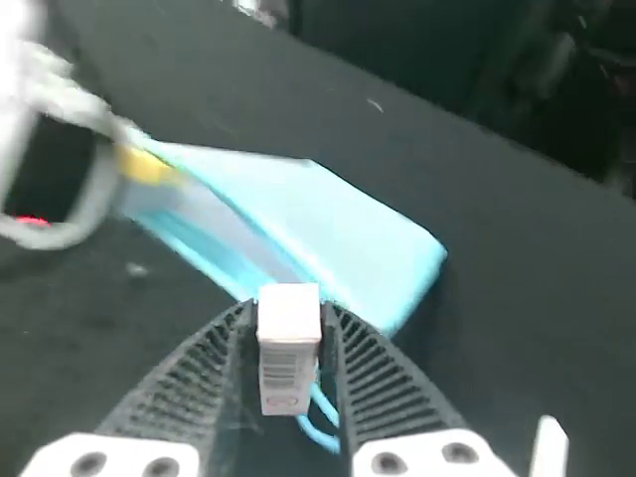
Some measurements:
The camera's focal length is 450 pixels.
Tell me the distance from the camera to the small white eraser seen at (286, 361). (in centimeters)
12.7 centimetres
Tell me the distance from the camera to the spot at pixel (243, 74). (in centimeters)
43.9 centimetres
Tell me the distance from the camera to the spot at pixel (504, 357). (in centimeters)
28.4 centimetres
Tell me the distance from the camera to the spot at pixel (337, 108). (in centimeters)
42.1 centimetres
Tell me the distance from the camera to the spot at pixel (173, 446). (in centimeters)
7.5 centimetres
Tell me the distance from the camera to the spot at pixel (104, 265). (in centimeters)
29.9 centimetres
